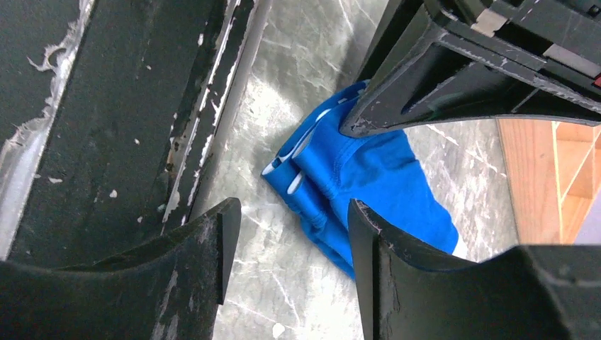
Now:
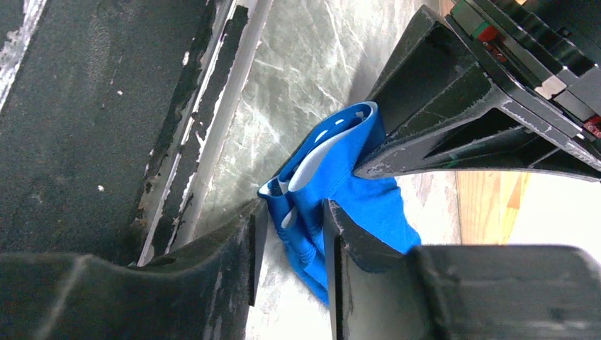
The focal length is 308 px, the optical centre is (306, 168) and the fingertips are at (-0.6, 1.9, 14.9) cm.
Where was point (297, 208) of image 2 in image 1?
[304, 172]
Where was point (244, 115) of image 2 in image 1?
[254, 87]
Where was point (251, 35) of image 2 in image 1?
[258, 18]
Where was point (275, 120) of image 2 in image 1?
[285, 92]
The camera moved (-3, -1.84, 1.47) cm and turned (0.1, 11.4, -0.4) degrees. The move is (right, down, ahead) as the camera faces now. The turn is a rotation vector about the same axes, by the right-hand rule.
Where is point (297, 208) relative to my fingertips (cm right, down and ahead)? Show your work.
In image 1: (304, 172)
Lens distortion: small
Corrected for the turn = (304, 172) rotated by (-0.1, -11.4, 0.4) degrees = (242, 172)
Shift in x = 242 - 297 = -55 px
Pixels from centre = 242 - 306 = -64 px
Depth = (focal length * move right - pixels from centre * move ahead) / shift = (308 * (-3) - (-64) * 1.47) / (-55) = (-924 - (-94.08)) / (-55) = -829.92 / (-55) = 15.1 cm
Right of the camera = (x - centre x) * depth / focal length = (297 - 306) * 15.1 / 308 = -0.4 cm
Down from the camera = (y - centre y) * depth / focal length = (208 - 168) * 15.1 / 308 = 2.0 cm
Offset = (right, down, depth) - fingertips = (-0.4, 2.0, 15.1) - (-0.6, 1.9, 14.9) = (0.2, 0.1, 0.2) cm
Between the fingers? yes
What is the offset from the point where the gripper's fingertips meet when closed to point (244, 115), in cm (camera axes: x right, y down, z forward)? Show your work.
In image 1: (254, 87)
Lens distortion: small
Corrected for the turn = (254, 87) rotated by (-0.1, -11.4, 0.4) degrees = (189, 82)
Shift in x = 189 - 244 = -55 px
Pixels from centre = 189 - 306 = -117 px
Depth = (focal length * move right - pixels from centre * move ahead) / shift = (308 * (-3) - (-117) * 1.47) / (-55) = (-924 - (-171.99)) / (-55) = -752.01 / (-55) = 13.7 cm
Right of the camera = (x - centre x) * depth / focal length = (244 - 306) * 13.7 / 308 = -2.8 cm
Down from the camera = (y - centre y) * depth / focal length = (115 - 168) * 13.7 / 308 = -2.4 cm
Offset = (right, down, depth) - fingertips = (-2.8, -2.4, 13.7) - (-0.6, 1.9, 14.9) = (-2.2, -4.3, -1.2) cm
Between the fingers? no
